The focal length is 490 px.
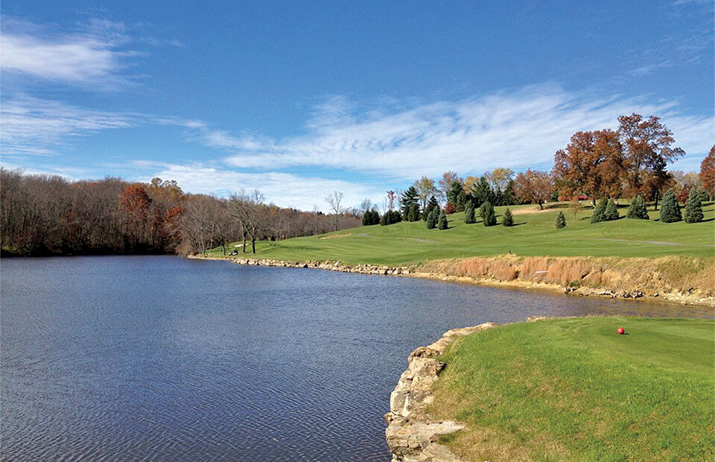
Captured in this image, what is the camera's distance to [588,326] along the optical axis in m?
14.0

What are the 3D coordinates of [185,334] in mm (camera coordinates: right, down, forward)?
(-7500, 4487, 21172)

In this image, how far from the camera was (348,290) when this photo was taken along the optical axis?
1441 inches

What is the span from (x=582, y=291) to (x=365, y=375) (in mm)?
22718

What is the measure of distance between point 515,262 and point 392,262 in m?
16.3

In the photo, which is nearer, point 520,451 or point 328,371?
point 520,451

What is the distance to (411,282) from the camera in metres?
41.0

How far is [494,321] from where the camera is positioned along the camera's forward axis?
22.7m

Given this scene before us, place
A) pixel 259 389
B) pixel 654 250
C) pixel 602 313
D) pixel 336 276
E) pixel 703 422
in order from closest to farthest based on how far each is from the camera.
1. pixel 703 422
2. pixel 259 389
3. pixel 602 313
4. pixel 654 250
5. pixel 336 276

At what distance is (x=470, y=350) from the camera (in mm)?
13289

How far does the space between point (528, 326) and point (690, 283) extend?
19.8 meters

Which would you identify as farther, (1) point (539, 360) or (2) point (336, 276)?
(2) point (336, 276)

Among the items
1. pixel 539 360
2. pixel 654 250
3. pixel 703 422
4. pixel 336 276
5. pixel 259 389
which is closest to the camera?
pixel 703 422

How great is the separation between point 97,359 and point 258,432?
29.6 feet

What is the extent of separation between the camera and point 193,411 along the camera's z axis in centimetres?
1248

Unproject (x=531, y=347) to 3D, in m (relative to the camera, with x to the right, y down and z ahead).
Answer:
(4.36, 2.92, 12.20)

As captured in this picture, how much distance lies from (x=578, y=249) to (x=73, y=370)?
36.9 metres

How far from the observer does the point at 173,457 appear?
1023 centimetres

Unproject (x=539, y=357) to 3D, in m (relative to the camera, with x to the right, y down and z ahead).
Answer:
(4.24, 2.94, 11.32)

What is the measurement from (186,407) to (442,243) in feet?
186

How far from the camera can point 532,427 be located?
8703mm

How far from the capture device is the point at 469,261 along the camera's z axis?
4338cm

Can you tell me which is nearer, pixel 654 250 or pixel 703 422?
pixel 703 422
